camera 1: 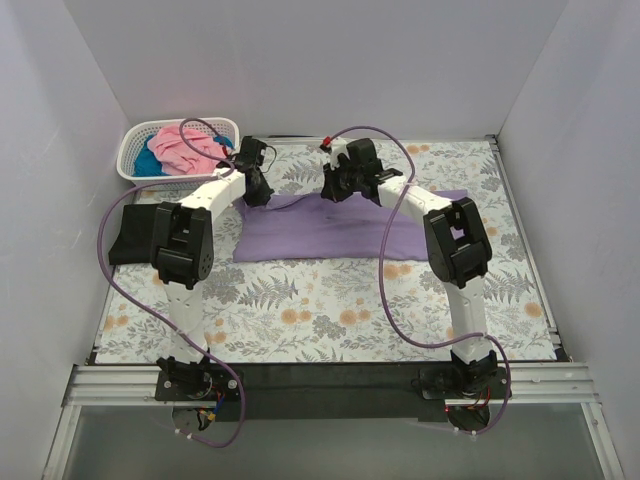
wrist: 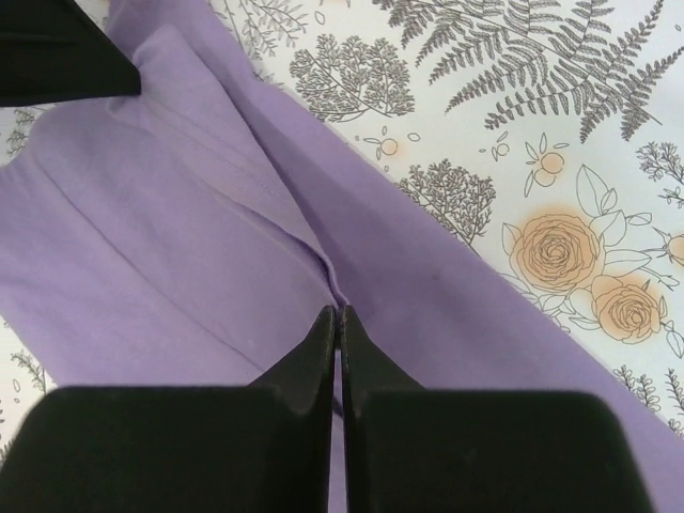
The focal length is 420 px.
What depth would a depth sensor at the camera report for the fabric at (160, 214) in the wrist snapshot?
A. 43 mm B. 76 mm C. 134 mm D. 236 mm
D
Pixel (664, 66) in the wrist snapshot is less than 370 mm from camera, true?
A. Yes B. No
A
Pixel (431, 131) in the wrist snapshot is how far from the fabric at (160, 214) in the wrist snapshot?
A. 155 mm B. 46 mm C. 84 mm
A
